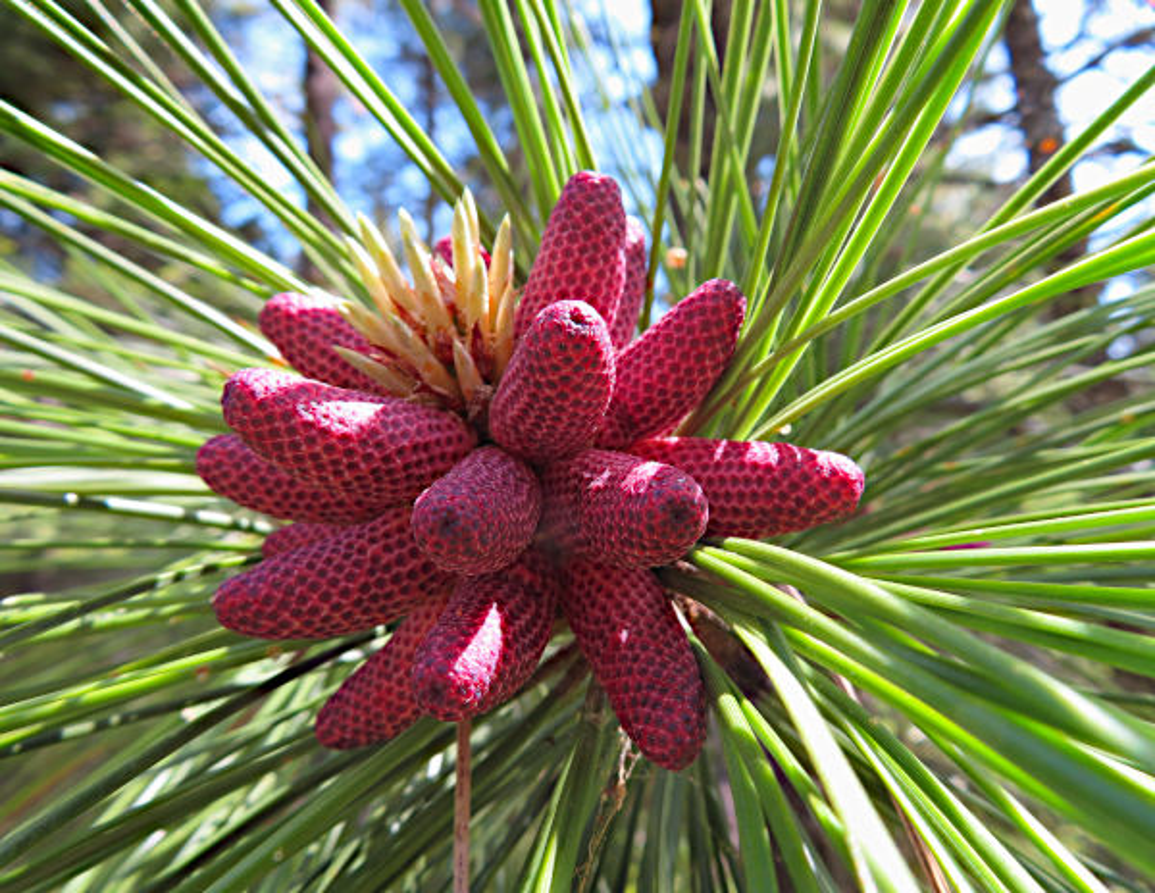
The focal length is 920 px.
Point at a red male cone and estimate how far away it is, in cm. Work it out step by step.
Location: (345, 435)
Opposite edges: (222, 405), (457, 462)
Span in the image = √((457 − 222)² + (462 − 405)²) = 242 px
Real span ≈ 2.5 cm
Depth = focal length × real span / span in the image = 920 × 2.5 / 242 = 9.5 cm
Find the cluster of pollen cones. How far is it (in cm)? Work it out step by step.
Location: (497, 474)
Opposite edges: (220, 491), (849, 462)
Span in the image = √((849 − 220)² + (491 − 462)²) = 630 px
Real span ≈ 7.0 cm
Depth = focal length × real span / span in the image = 920 × 7.0 / 630 = 10.2 cm
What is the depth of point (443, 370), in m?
0.113
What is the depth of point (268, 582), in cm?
9.9
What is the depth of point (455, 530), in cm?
8.7
